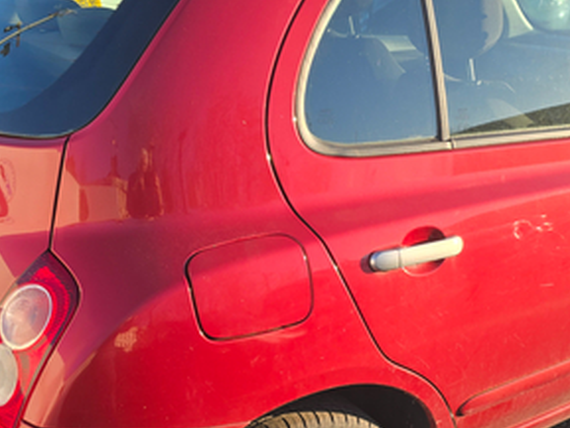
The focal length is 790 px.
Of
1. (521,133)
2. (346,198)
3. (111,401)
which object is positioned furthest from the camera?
(521,133)

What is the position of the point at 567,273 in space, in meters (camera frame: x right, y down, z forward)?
(0.71, 0.15, 1.93)

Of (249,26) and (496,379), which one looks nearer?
(249,26)

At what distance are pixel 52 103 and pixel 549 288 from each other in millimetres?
1210

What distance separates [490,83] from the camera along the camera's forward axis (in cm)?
188

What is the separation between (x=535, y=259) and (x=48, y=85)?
1139 mm

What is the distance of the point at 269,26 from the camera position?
1.54 meters

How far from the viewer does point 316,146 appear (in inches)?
62.3

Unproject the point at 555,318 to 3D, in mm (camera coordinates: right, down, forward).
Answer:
(699, 269, 1962)

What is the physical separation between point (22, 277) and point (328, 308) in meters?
0.56

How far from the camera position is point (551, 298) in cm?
192

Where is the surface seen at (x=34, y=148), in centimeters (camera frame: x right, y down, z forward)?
(-44, -11, 149)

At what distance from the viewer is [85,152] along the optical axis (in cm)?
144

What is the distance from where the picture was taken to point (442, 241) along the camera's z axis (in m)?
1.68

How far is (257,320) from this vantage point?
146cm

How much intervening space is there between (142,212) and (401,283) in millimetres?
560

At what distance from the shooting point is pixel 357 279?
158 centimetres

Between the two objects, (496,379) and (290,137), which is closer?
(290,137)

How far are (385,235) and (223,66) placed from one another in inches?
18.2

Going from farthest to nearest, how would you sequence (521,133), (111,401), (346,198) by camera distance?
(521,133)
(346,198)
(111,401)

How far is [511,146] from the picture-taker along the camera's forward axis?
186 cm

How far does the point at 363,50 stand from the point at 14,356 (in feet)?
2.95

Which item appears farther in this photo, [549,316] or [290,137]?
[549,316]
